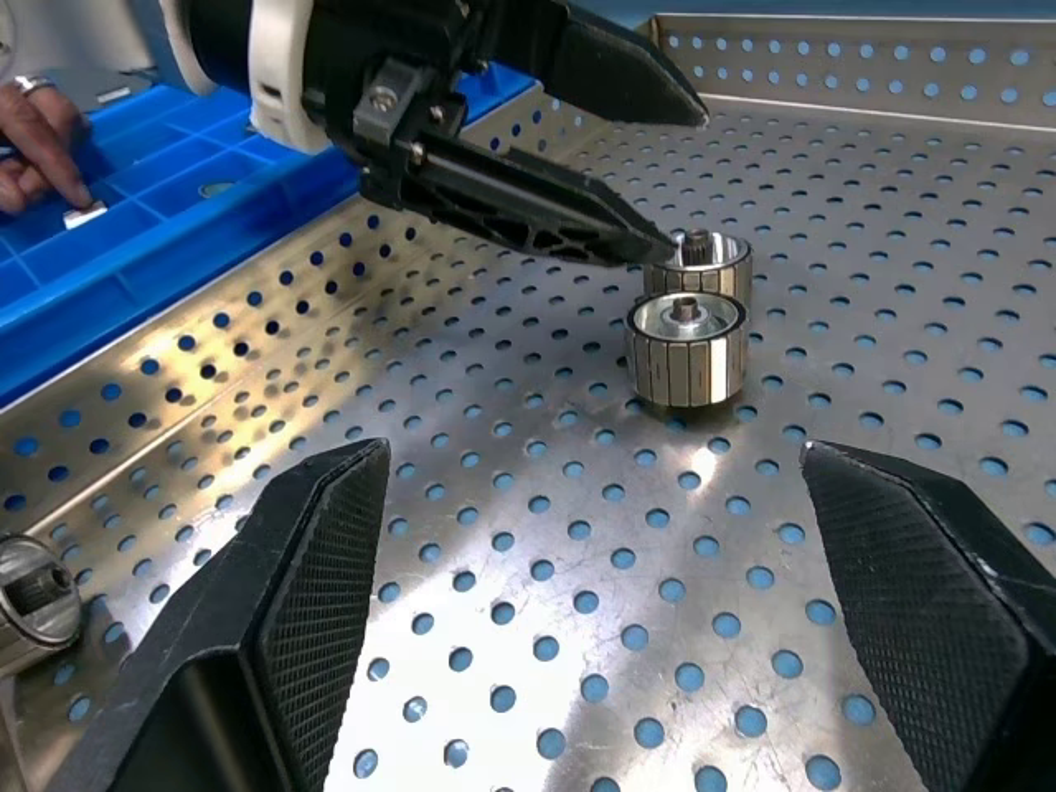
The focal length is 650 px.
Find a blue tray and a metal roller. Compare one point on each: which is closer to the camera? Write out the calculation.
Blue tray: at (83, 284), depth: about 21.7 cm
Metal roller: at (687, 339), depth: about 17.5 cm
Compare the depths: 17.5 < 21.7
Closer: metal roller
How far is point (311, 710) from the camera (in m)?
0.07
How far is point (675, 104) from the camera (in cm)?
19.9
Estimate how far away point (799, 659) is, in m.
0.14
